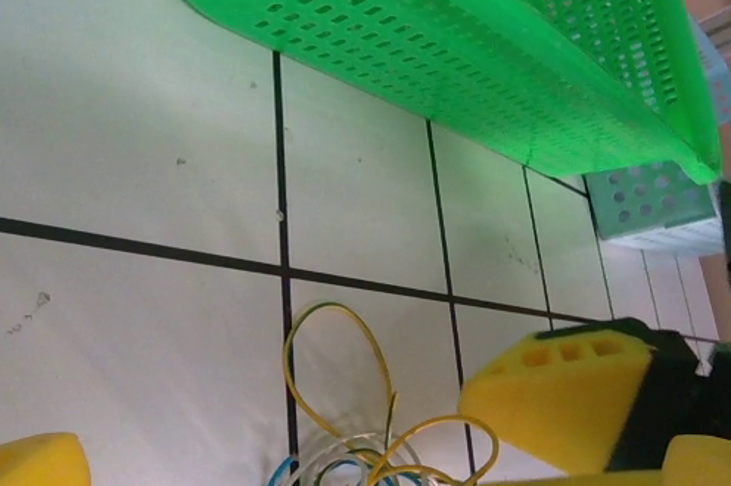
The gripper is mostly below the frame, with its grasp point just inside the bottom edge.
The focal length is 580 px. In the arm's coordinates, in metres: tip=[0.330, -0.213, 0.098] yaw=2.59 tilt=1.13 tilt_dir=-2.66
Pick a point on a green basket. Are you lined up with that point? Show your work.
Green basket: pixel (519, 19)
Spot straight below the gripper: (118, 481)
Offset right in the image ≈ 0.048 m
Offset up in the image ≈ 0.124 m
Image right, in the arm's axes = (cos(yaw), sin(yaw)) = (cos(2.59), sin(2.59)) = (-0.852, 0.524)
Image up, in the arm's axes = (-sin(yaw), cos(yaw)) = (-0.524, -0.852)
Move = offset right × image right + offset up × image up = 0.048 × (-0.852, 0.524) + 0.124 × (-0.524, -0.852) = (-0.106, -0.080) m
Goal = tip + move = (0.330, -0.213) + (-0.106, -0.080) = (0.224, -0.293) m
Distance to move = √((-0.106)² + (-0.080)²) = 0.133 m
Lined up (within 0.02 m)? 0.133 ≥ 0.02, so no
